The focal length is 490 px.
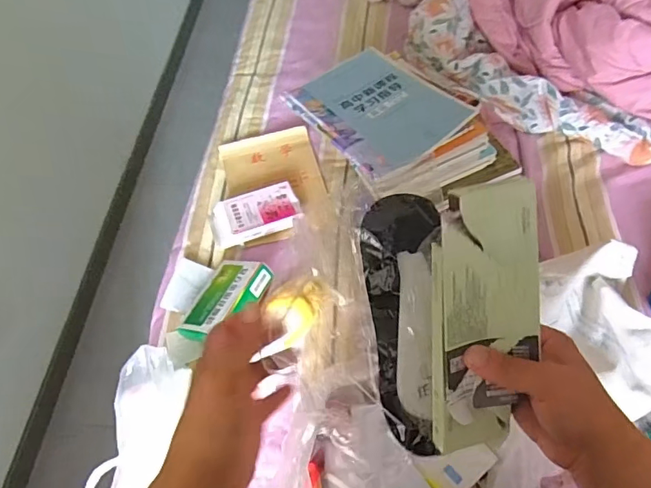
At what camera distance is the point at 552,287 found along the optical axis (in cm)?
70.7

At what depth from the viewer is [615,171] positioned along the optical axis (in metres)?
0.938

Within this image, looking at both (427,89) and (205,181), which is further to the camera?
(205,181)

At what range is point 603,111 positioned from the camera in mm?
999

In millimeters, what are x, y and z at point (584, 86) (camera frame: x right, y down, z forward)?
(547, -332, 1008)

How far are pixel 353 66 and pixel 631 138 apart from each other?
1.840 feet

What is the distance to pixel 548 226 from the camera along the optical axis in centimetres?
89.9

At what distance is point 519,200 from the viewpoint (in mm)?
292

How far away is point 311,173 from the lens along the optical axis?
1.043m

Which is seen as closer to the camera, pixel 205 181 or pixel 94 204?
pixel 205 181

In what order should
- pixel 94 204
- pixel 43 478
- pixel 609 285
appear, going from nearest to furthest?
pixel 609 285 < pixel 43 478 < pixel 94 204

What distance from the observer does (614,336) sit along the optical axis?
686mm

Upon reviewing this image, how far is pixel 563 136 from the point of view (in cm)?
100.5

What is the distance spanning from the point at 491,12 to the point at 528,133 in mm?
316

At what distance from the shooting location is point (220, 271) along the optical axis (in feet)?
2.924

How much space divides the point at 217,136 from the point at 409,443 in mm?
905

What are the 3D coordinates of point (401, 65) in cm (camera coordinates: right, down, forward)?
(14.9, -34.1, 95.2)

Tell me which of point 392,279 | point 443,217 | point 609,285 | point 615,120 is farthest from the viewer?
point 615,120

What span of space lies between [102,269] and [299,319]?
101.5 centimetres

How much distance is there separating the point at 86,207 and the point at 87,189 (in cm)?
5.9

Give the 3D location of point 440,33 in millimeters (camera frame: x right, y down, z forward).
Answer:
(250, -450, 1058)

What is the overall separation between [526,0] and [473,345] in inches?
39.15

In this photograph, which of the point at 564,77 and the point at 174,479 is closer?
the point at 174,479
